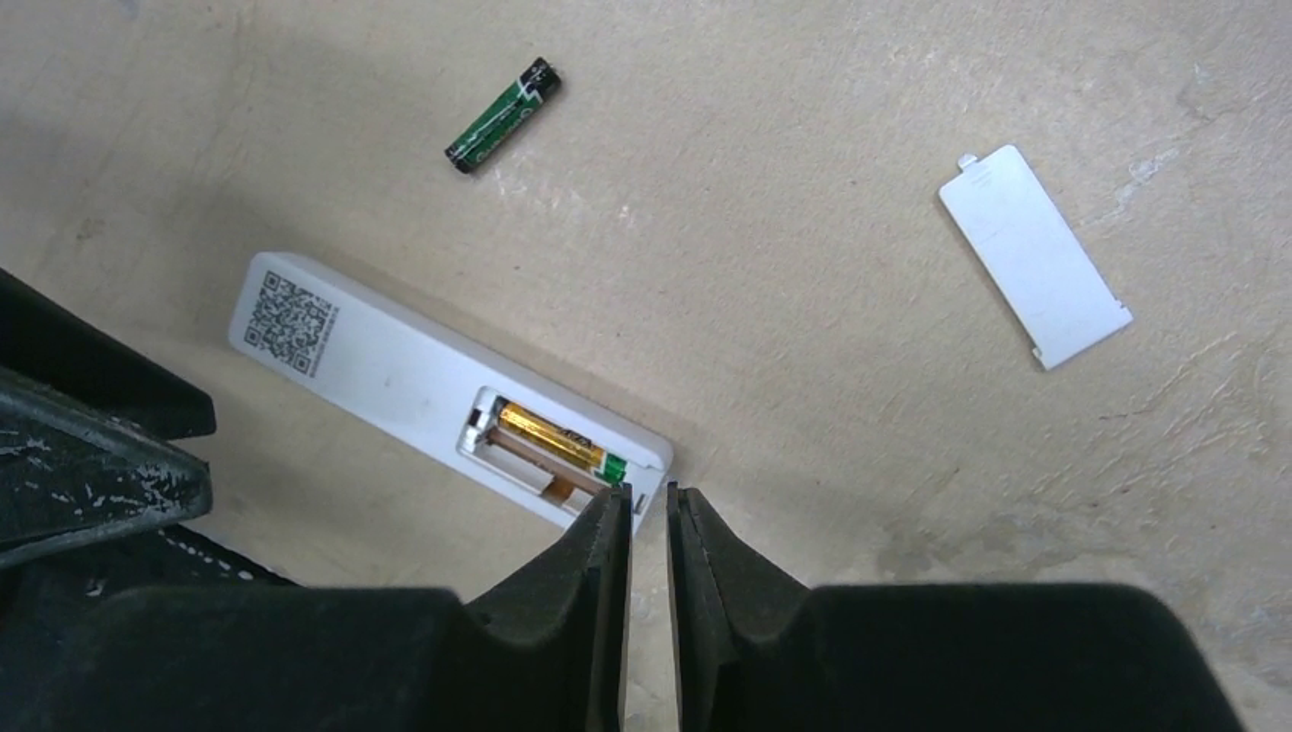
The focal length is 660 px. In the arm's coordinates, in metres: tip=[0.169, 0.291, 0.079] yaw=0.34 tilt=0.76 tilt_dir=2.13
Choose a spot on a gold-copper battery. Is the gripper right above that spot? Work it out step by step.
Gold-copper battery: at (556, 438)
Spot straight below the gripper: (693, 442)
Offset right in the image ≈ -0.039 m
Offset up in the image ≈ 0.003 m
Image right, in the arm's axes = (cos(yaw), sin(yaw)) = (cos(0.34), sin(0.34)) = (0.943, 0.333)
Image up, in the arm's axes = (-sin(yaw), cos(yaw)) = (-0.333, 0.943)
Move = offset right * image right + offset up * image up = -0.039 * (0.943, 0.333) + 0.003 * (-0.333, 0.943) = (-0.038, -0.010) m
New position = tip + move = (0.169, 0.291) + (-0.038, -0.010) = (0.131, 0.281) m
Length of the move = sqrt((-0.038)^2 + (-0.010)^2) = 0.039 m
Lined up (within 0.02 m)? 0.039 >= 0.02, so no
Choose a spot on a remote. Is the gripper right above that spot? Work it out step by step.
Remote: at (399, 357)
Spot straight below the gripper: (693, 442)
Offset right in the image ≈ -0.089 m
Offset up in the image ≈ 0.028 m
Image right, in the arm's axes = (cos(yaw), sin(yaw)) = (cos(0.34), sin(0.34)) = (0.943, 0.333)
Image up, in the arm's axes = (-sin(yaw), cos(yaw)) = (-0.333, 0.943)
Move = offset right * image right + offset up * image up = -0.089 * (0.943, 0.333) + 0.028 * (-0.333, 0.943) = (-0.093, -0.003) m
New position = tip + move = (0.169, 0.291) + (-0.093, -0.003) = (0.076, 0.288) m
Length of the move = sqrt((-0.093)^2 + (-0.003)^2) = 0.093 m
Lined up (within 0.02 m)? 0.093 >= 0.02, so no
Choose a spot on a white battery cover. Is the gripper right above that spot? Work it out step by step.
White battery cover: at (1036, 250)
Spot straight below the gripper: (693, 442)
Offset right in the image ≈ 0.099 m
Offset up in the image ≈ 0.058 m
Image right, in the arm's axes = (cos(yaw), sin(yaw)) = (cos(0.34), sin(0.34)) = (0.943, 0.333)
Image up, in the arm's axes = (-sin(yaw), cos(yaw)) = (-0.333, 0.943)
Move = offset right * image right + offset up * image up = 0.099 * (0.943, 0.333) + 0.058 * (-0.333, 0.943) = (0.074, 0.088) m
New position = tip + move = (0.169, 0.291) + (0.074, 0.088) = (0.243, 0.379) m
Length of the move = sqrt(0.074^2 + 0.088^2) = 0.115 m
Lined up (within 0.02 m)? 0.115 >= 0.02, so no
